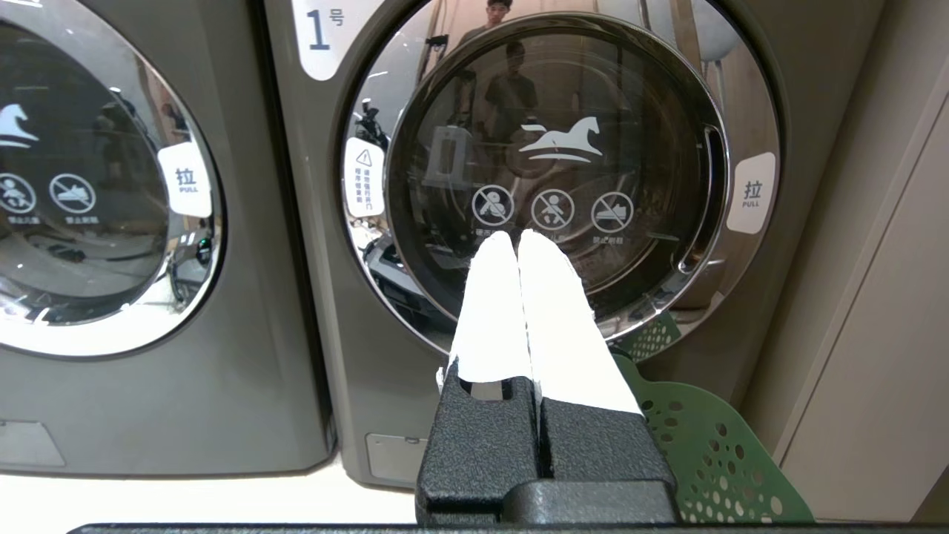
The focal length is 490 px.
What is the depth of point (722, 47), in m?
0.515
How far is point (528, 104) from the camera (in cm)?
55.2
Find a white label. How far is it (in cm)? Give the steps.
Pixel: (752, 195)
Opposite edges: (746, 233), (758, 155)
Span in pixels = √((758 − 746)² + (233 − 155)²) = 79 px
True span ≈ 9.5 cm
Distance = focal length × true span / span in pixels = 490 × 9.5 / 79 = 58.9 cm
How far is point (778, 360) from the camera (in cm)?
74.8
